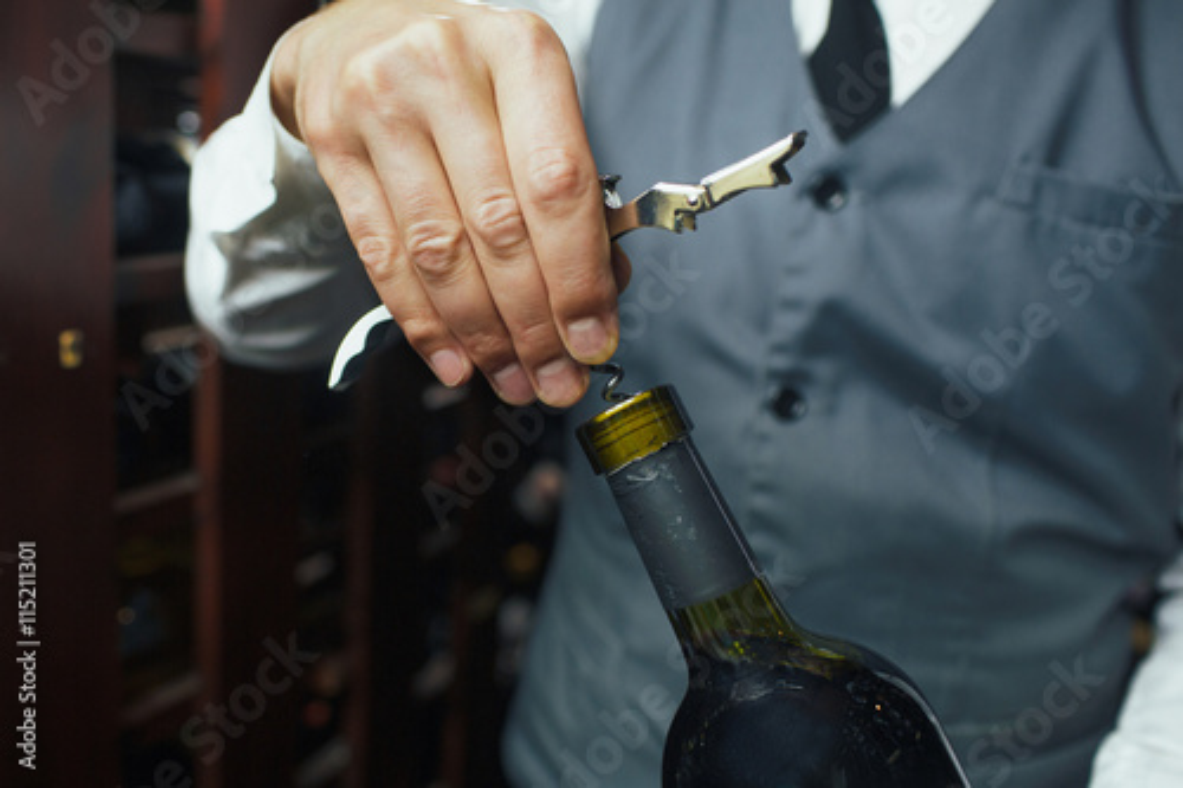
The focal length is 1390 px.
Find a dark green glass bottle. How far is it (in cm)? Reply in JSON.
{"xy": [753, 637], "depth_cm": 39.8}
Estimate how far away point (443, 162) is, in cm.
37.5
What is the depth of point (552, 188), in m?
0.349
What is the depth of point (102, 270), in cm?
59.2
